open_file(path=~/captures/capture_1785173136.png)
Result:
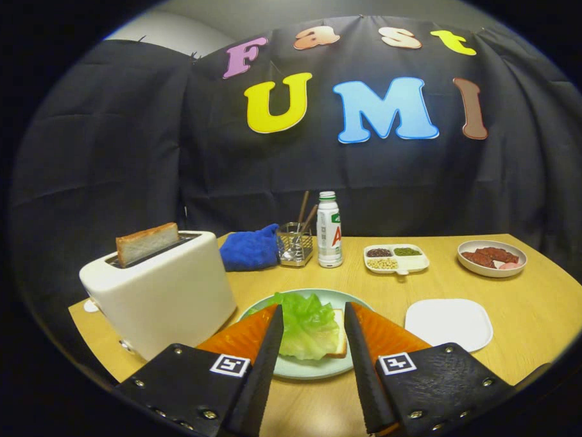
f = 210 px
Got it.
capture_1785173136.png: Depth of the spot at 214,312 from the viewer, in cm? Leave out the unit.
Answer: 28.4
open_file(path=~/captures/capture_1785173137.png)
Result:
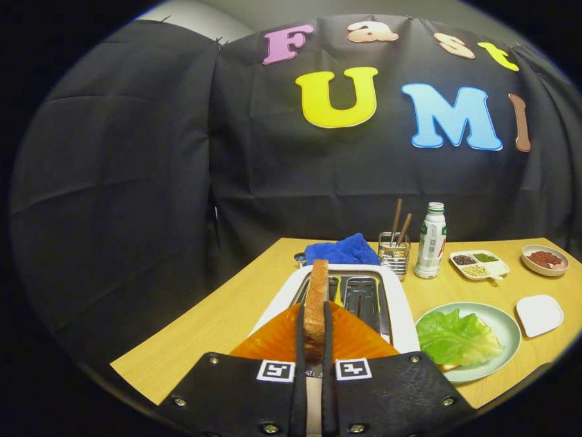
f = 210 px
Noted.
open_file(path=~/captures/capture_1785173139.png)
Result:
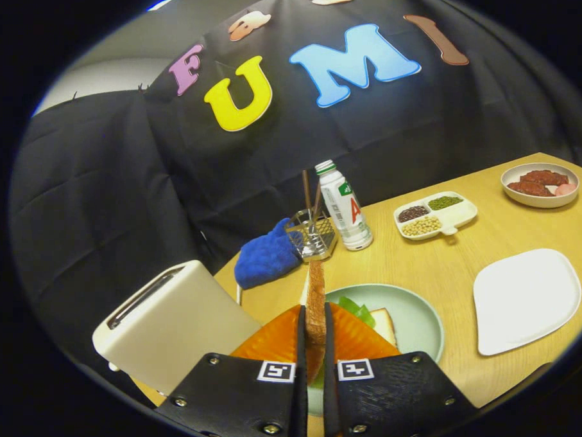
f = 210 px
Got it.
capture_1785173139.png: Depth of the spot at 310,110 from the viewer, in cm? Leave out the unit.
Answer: 58.8
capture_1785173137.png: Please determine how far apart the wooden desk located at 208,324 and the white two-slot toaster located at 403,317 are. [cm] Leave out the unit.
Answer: 37.1
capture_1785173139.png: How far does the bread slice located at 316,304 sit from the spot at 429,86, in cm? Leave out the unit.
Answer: 69.3
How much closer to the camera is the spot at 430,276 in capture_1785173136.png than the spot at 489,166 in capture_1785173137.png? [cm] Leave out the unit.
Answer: 9.5
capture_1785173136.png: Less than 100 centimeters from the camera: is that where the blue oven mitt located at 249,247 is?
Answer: yes
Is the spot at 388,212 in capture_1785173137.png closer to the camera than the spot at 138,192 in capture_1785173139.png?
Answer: yes
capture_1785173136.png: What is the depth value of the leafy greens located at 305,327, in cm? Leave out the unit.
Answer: 22.6
